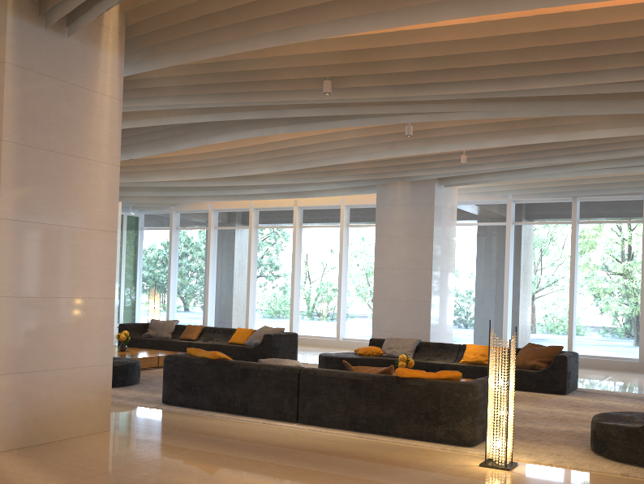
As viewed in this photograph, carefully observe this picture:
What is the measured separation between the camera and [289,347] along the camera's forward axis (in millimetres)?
13158

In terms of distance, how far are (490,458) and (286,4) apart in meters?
4.10

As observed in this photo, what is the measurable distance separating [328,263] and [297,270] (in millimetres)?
869

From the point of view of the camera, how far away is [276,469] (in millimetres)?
5465

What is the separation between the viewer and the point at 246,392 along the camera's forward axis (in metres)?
7.64

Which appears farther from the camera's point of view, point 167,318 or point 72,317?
point 167,318

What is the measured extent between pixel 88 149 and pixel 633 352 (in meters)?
11.7

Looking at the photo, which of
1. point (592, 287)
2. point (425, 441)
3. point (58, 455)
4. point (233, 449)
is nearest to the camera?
point (58, 455)

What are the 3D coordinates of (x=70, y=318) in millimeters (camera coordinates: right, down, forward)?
(-2221, 681, 6408)

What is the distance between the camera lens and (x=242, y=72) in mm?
8101

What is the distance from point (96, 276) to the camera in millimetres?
6671

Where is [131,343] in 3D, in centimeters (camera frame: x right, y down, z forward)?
(-379, 202, 1436)

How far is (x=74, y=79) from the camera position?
649cm

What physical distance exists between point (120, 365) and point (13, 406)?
366cm

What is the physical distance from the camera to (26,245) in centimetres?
604

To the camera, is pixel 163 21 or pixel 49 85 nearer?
pixel 49 85

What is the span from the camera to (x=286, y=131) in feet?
32.3

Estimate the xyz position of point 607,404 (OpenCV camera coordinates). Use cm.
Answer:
(377, 214, 928)

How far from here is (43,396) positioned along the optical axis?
242 inches

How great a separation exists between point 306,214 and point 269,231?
118 cm

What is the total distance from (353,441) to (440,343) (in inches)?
217

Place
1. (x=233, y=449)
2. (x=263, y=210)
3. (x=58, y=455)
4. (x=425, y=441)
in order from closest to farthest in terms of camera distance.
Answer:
1. (x=58, y=455)
2. (x=233, y=449)
3. (x=425, y=441)
4. (x=263, y=210)
